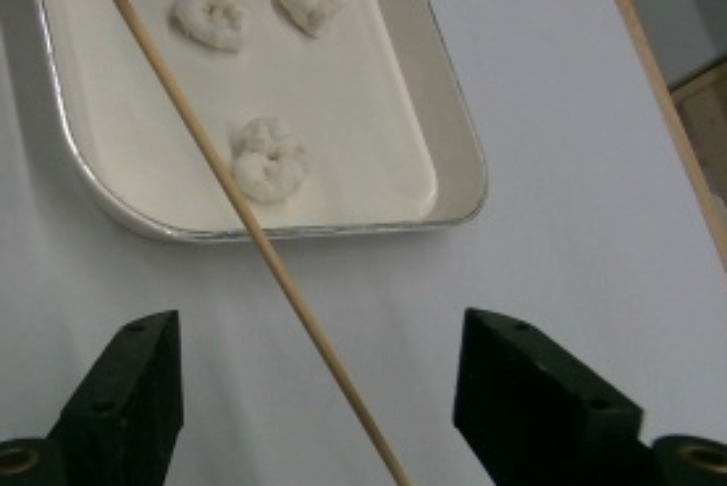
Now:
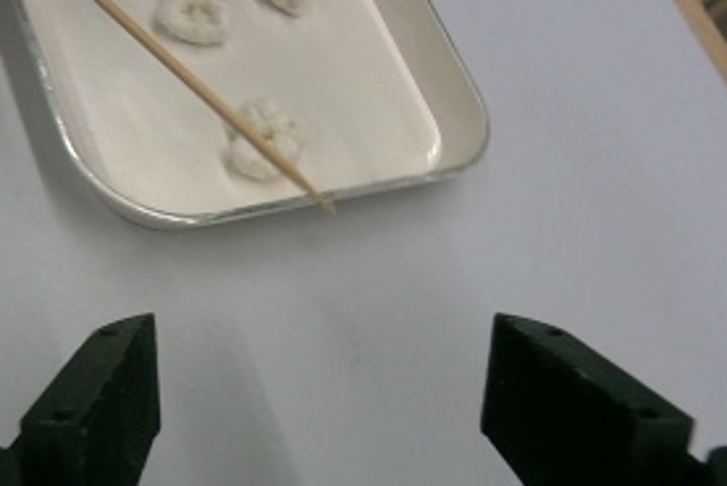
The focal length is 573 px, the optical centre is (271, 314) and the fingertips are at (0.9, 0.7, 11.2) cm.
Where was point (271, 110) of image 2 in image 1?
[282, 131]
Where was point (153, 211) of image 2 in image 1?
[148, 219]
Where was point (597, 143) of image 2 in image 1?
[576, 211]
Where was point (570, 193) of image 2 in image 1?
[550, 257]
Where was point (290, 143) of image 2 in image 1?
[295, 168]
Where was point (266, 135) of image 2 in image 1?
[272, 156]
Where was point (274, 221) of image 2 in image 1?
[270, 249]
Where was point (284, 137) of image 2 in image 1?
[291, 162]
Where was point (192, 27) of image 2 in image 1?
[211, 29]
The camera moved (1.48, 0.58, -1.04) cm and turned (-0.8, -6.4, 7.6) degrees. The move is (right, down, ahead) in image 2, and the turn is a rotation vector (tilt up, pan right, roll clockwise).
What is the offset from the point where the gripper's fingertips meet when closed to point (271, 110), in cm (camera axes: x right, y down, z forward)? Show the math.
Same point in image 1: (282, 131)
Lens distortion: small
With the camera's turn undone = (282, 131) rotated by (0.8, 6.4, -7.6) degrees = (321, 117)
Shift in x = 321 − 271 = 50 px
Pixels from centre = 321 − 271 = 50 px
Depth = (focal length × move right − pixels from centre × move ahead) / shift = (573 × 1.48 − 50 × (-1.04)) / 50 = (848.04 − (-52)) / 50 = 900.04 / 50 = 18.0 cm
Right of the camera = (x − centre x) × depth / focal length = (271 − 271) × 18.0 / 573 = 0.0 cm
Down from the camera = (y − centre y) × depth / focal length = (110 − 314) × 18.0 / 573 = -6.4 cm
Offset = (right, down, depth) − fingertips = (0.0, -6.4, 18.0) − (0.9, 0.7, 11.2) = (-0.9, -7.1, 6.8) cm
Is that point where the fingertips would close? no
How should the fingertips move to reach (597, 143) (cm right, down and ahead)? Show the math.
Same point in image 1: (576, 211)
Lens distortion: small
With the camera's turn undone = (576, 211) rotated by (0.8, 6.4, -7.6) degrees = (646, 149)
Shift in x = 646 − 597 = 49 px
Pixels from centre = 646 − 271 = 375 px
Depth = (focal length × move right − pixels from centre × move ahead) / shift = (573 × 1.48 − 375 × (-1.04)) / 49 = (848.04 − (-390)) / 49 = 1238.04 / 49 = 25.3 cm
Right of the camera = (x − centre x) × depth / focal length = (597 − 271) × 25.3 / 573 = 14.4 cm
Down from the camera = (y − centre y) × depth / focal length = (143 − 314) × 25.3 / 573 = -7.6 cm
Offset = (right, down, depth) − fingertips = (14.4, -7.6, 25.3) − (0.9, 0.7, 11.2) = (13.5, -8.3, 14.1) cm
Is that point where the fingertips would close? no
